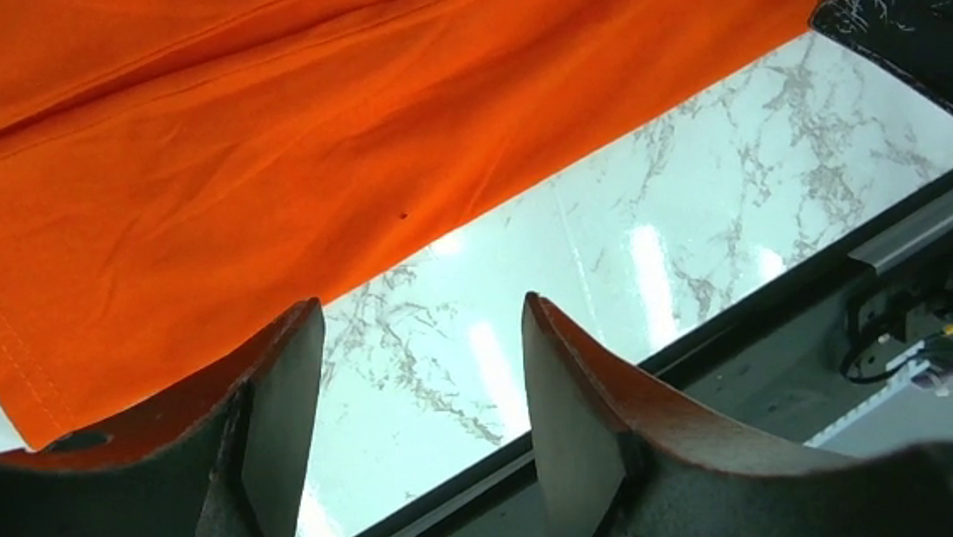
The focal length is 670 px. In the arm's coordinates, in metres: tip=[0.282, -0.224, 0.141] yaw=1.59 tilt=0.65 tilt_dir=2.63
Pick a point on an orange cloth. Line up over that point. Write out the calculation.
Orange cloth: at (203, 68)
Spot straight below the gripper: (306, 179)
Offset right in the picture ≈ -0.034 m
Offset up in the picture ≈ 0.044 m
Picture right, in the arm's axes = (cos(yaw), sin(yaw)) = (cos(1.59), sin(1.59)) = (-0.019, 1.000)
Picture up, in the arm's axes = (-sin(yaw), cos(yaw)) = (-1.000, -0.019)
Move = offset right × picture right + offset up × picture up = -0.034 × (-0.019, 1.000) + 0.044 × (-1.000, -0.019) = (-0.043, -0.035) m
Target = tip + move = (0.282, -0.224) + (-0.043, -0.035) = (0.239, -0.259) m
Distance to move = √((-0.043)² + (-0.035)²) = 0.055 m
Lined up already (within 0.02 m)? 0.055 ≥ 0.02, so no
